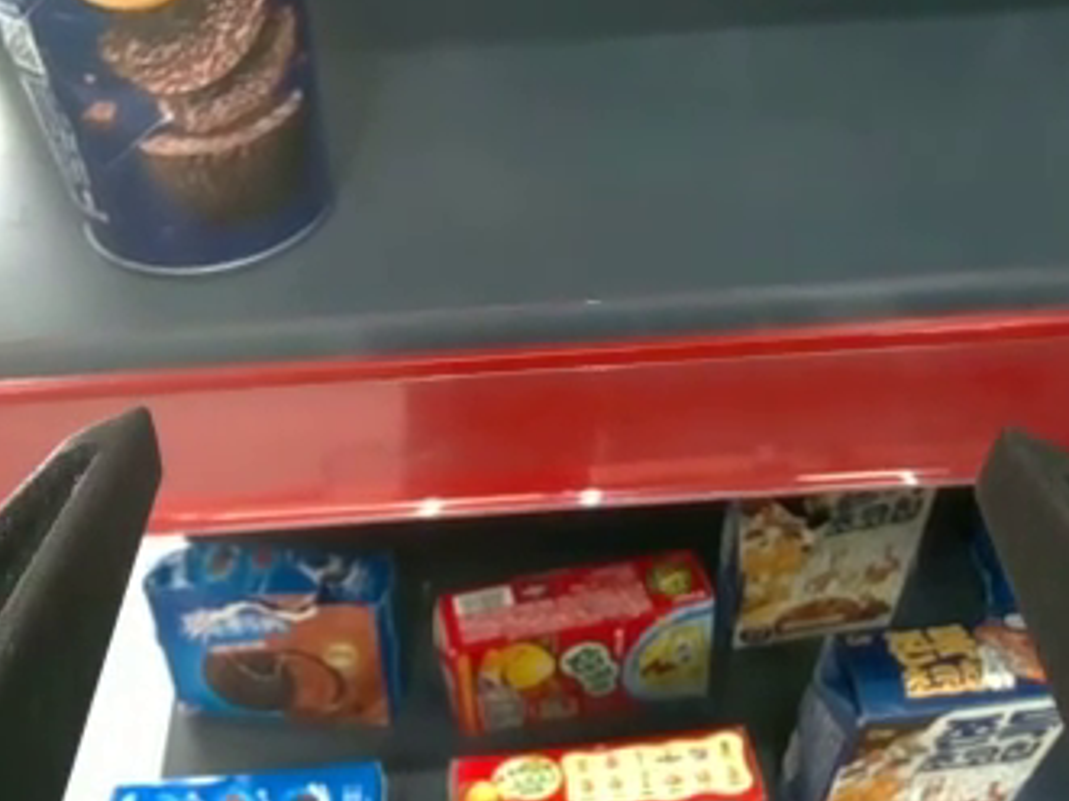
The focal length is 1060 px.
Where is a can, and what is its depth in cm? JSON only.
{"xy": [150, 8], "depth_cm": 20.7}
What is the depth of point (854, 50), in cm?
31.9
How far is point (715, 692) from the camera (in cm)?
60.9
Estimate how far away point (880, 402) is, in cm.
24.5
